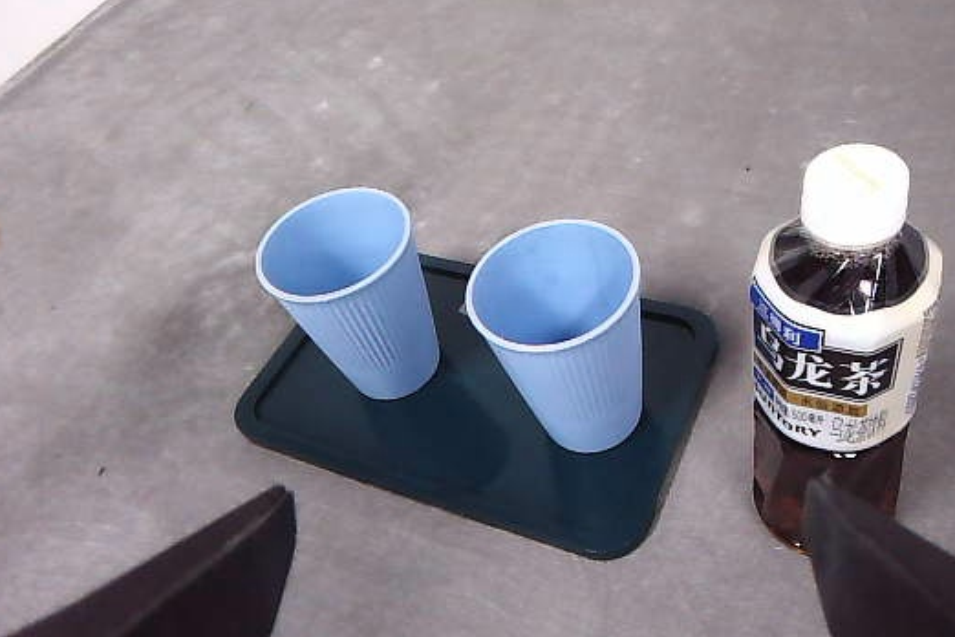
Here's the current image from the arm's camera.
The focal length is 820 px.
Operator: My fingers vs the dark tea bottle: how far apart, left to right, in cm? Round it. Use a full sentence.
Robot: Centering the tool tip on the dark tea bottle calls for a sideways translation of 9 cm right.
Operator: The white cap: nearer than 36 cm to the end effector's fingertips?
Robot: yes
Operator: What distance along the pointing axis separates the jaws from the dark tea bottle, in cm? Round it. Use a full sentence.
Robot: Along the tool axis, the dark tea bottle sits beyond the tool tip by 14 cm.
